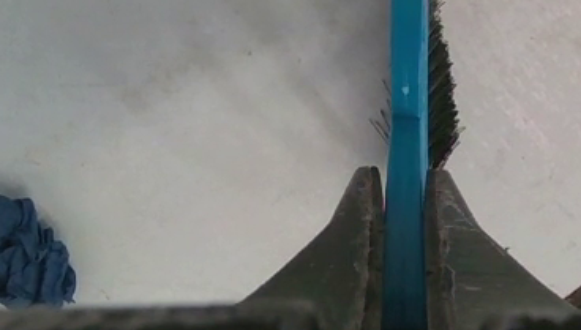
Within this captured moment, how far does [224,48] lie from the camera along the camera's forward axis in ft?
0.792

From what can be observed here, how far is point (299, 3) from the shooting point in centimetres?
23.6

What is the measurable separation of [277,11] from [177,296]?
0.114 metres

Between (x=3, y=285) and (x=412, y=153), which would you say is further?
(x=3, y=285)

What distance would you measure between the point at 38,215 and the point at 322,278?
0.198 metres

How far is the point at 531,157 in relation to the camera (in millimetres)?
252

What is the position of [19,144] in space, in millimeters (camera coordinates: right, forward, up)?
(-91, 254, 8)

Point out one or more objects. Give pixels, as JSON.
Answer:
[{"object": "brush", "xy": [412, 51]}]

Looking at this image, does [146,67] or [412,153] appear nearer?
[412,153]

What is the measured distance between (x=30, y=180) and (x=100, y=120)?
0.107 ft

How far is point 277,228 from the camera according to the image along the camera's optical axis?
0.263 m

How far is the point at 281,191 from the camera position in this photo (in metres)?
0.259

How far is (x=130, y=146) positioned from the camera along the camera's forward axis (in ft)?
0.832

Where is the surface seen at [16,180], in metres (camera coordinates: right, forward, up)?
(-0.093, 0.259, -0.004)

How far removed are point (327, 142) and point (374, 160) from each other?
0.062 ft

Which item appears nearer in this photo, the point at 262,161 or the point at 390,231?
the point at 390,231

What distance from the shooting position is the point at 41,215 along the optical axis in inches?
10.35

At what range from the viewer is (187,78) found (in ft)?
0.804
